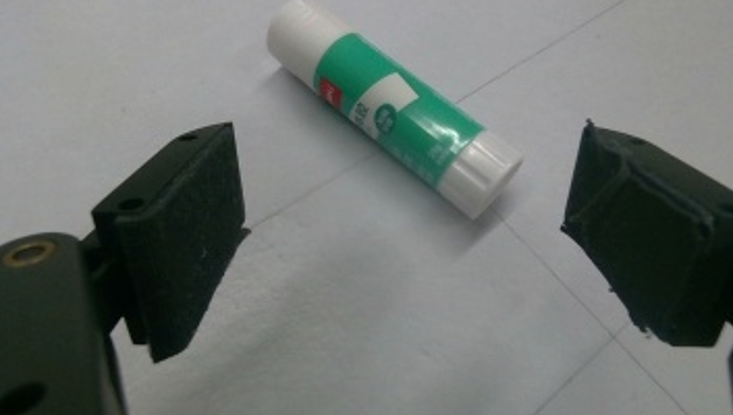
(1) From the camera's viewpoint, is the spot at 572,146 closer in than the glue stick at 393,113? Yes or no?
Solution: No.
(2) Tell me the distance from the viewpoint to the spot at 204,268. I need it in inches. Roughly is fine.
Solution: I'd say 4 inches.
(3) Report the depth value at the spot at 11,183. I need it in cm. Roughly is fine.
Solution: Roughly 15 centimeters.
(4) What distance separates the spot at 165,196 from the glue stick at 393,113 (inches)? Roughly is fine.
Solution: It's about 3 inches.
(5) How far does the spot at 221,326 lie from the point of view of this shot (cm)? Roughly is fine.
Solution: That's 13 centimeters.
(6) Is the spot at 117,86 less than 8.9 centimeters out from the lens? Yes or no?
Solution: No.
